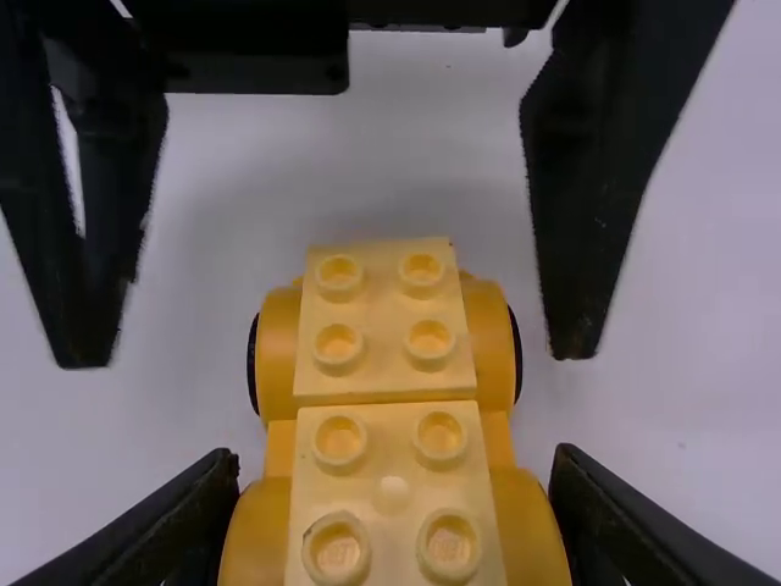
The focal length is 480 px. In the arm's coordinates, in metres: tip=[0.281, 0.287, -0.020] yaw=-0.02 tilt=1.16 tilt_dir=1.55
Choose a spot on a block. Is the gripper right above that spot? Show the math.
Block: pixel (392, 497)
Where the gripper would land: (395, 474)
Offset right in the picture ≈ -0.001 m
Offset up in the picture ≈ -0.011 m
Picture right, in the arm's axes = (cos(yaw), sin(yaw)) = (cos(-0.02), sin(-0.02)) = (1.000, -0.020)
Picture up, in the arm's axes = (-sin(yaw), cos(yaw)) = (0.020, 1.000)
Move = offset right × picture right + offset up × picture up = -0.001 × (1.000, -0.020) + (-0.011) × (0.020, 1.000) = (-0.001, -0.011) m
Target = tip + move = (0.281, 0.287) + (-0.001, -0.011) = (0.280, 0.276) m
Distance to move = √((-0.001)² + (-0.011)²) = 0.011 m
Lined up (within 0.02 m)? 0.011 < 0.02, so yes
